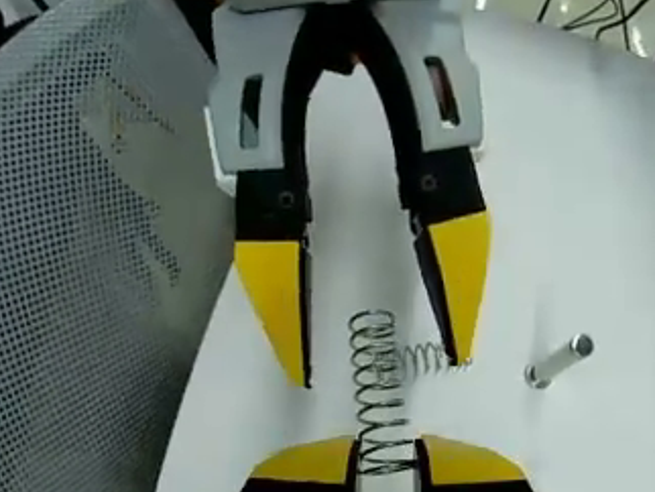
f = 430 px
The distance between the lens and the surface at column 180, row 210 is 0.249 m.
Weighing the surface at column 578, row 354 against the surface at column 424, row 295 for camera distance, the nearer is the surface at column 578, row 354.
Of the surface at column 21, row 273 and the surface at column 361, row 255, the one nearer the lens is the surface at column 21, row 273.
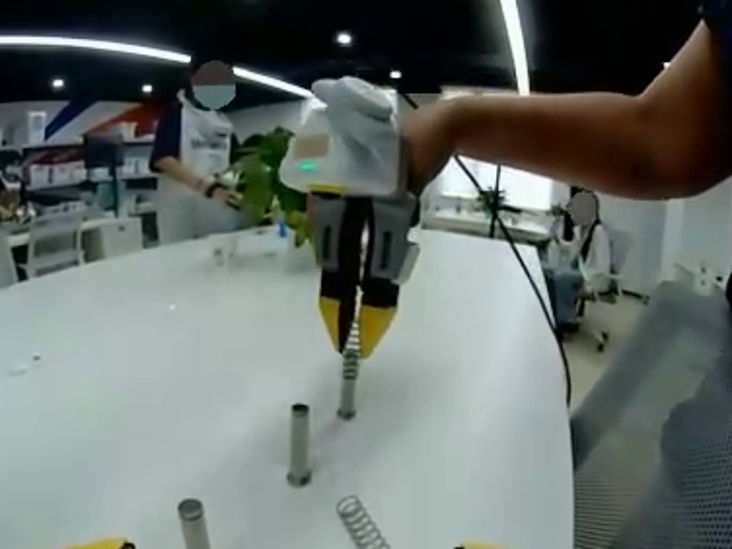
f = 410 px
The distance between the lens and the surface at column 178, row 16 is 3.352 m.
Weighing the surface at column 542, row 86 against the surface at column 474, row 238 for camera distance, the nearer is the surface at column 474, row 238.
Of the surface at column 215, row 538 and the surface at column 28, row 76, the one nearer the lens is the surface at column 215, row 538.
